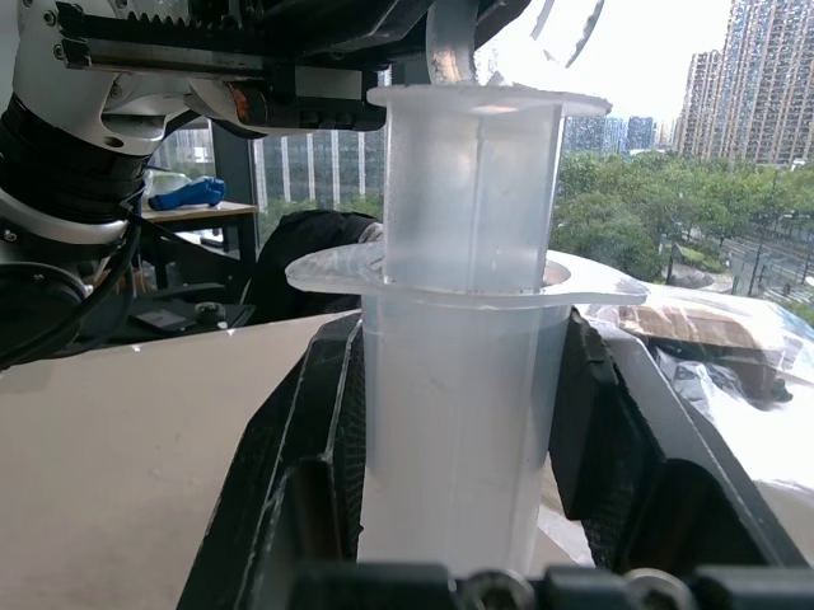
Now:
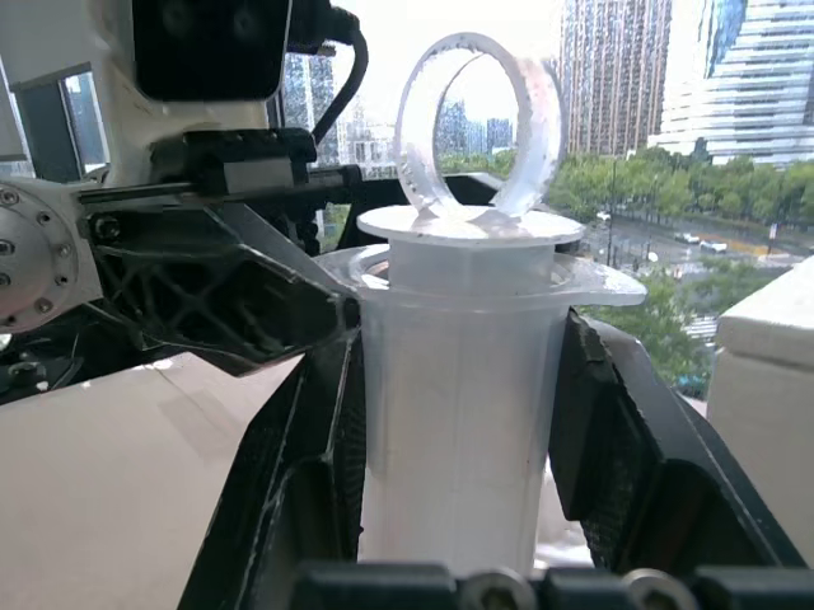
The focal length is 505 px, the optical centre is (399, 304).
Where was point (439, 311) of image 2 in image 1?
moved
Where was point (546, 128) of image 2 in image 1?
moved
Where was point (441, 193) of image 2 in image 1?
moved
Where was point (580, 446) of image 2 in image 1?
on the gripper
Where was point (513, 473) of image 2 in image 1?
moved
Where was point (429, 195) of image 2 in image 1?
moved
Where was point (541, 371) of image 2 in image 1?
moved
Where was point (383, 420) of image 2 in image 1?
moved
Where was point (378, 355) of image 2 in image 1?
moved
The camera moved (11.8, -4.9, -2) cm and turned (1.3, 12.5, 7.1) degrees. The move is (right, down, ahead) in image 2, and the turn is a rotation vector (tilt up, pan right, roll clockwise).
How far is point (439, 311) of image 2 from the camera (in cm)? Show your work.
In image 1: it moved, so can't triangulate
Depth ≈ 7.9 cm
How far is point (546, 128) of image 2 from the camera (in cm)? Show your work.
In image 1: it moved, so can't triangulate
Depth ≈ 7.1 cm
